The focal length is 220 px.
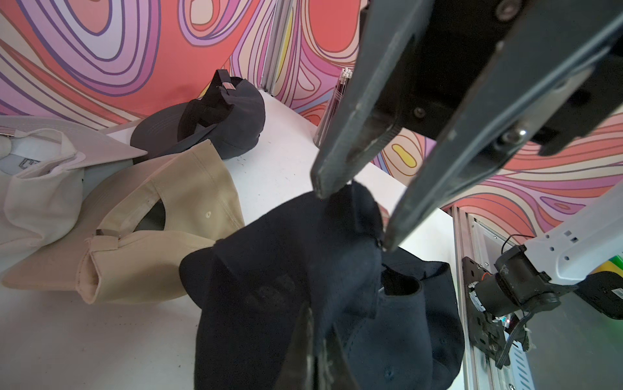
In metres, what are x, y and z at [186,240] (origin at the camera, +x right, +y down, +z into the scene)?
(-0.137, 0.050, 0.235)

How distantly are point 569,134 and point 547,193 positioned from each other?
0.722m

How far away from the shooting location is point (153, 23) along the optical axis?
1.308 feet

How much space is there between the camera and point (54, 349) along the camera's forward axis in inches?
8.05

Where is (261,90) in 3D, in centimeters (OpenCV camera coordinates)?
(-17.3, -31.7, 72.8)

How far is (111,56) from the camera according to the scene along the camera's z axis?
0.370 m

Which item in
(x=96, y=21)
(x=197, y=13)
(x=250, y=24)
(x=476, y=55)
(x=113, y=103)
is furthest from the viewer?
(x=250, y=24)

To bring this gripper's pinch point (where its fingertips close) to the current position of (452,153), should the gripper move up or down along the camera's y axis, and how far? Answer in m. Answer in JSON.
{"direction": "up", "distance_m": 0.059}

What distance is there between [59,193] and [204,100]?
0.999ft

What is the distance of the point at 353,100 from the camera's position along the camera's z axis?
0.224 feet

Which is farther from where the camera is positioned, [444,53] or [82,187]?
[82,187]

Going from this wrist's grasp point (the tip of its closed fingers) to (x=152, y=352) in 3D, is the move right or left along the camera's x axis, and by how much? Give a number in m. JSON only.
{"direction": "left", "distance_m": 0.168}

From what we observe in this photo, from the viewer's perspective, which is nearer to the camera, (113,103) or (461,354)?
(461,354)

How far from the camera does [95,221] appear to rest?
26.4cm

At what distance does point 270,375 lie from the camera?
0.104 metres

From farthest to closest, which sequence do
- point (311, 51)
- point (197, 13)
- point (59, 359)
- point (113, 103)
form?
point (311, 51) > point (197, 13) > point (113, 103) > point (59, 359)

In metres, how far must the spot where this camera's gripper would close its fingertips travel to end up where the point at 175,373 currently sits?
0.228

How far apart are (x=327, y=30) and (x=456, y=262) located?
673 mm

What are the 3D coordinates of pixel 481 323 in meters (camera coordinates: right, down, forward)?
(0.314, 0.230, 0.404)

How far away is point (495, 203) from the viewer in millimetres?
649

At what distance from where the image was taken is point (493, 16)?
0.074m

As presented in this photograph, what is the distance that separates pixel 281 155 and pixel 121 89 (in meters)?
0.323

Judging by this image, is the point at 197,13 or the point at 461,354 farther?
the point at 197,13

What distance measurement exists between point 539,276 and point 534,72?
0.444m

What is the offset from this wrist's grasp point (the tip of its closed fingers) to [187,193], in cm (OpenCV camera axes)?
(-17.0, -4.8, 20.0)

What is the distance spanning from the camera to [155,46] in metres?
0.420

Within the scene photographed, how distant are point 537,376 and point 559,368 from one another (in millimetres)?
79
